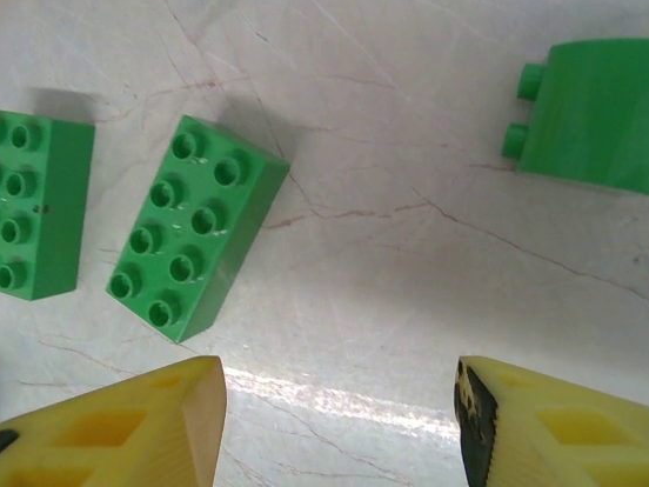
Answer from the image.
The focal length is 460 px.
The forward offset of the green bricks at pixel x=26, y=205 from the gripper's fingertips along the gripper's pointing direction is 7 cm.
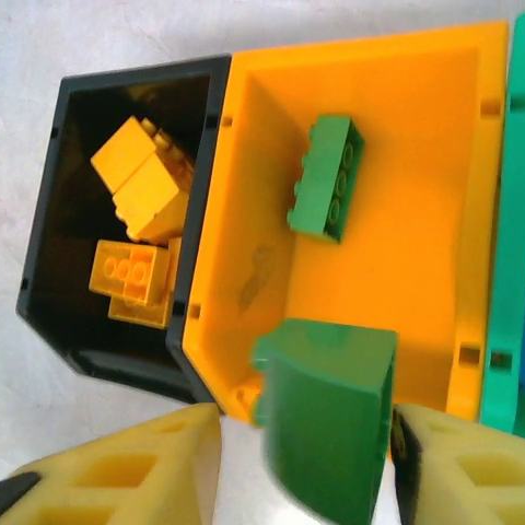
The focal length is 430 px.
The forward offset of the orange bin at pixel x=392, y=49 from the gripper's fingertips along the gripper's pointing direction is 13 cm.
